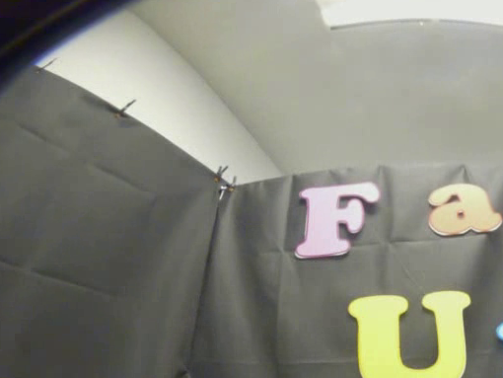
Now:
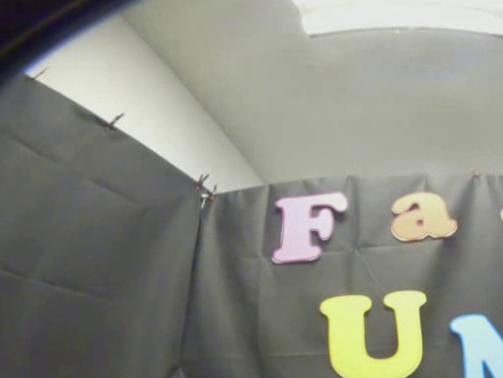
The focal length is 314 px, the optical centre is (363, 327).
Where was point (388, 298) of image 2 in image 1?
[427, 299]
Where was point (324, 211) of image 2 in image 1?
[354, 202]
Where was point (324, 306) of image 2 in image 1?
[354, 307]
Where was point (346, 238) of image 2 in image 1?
[378, 231]
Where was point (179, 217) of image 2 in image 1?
[195, 210]
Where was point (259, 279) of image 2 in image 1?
[280, 276]
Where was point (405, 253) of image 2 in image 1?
[445, 249]
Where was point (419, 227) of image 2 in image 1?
[460, 220]
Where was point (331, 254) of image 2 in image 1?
[362, 248]
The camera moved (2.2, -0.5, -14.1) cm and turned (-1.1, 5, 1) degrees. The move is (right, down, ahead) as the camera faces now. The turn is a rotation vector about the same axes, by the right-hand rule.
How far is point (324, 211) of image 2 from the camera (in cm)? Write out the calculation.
Same point in image 1: (354, 202)
Lens distortion: too large to triangulate
Depth by eye ~ 124.0 cm
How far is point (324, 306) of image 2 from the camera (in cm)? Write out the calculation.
Same point in image 1: (354, 307)
Lens distortion: small
Without the rotation = (354, 307) rotated by (1.1, -5, -1) degrees = (326, 301)
Shift in y = 301 - 306 = -5 px, too small to triangulate
Depth by eye ~ 110.7 cm
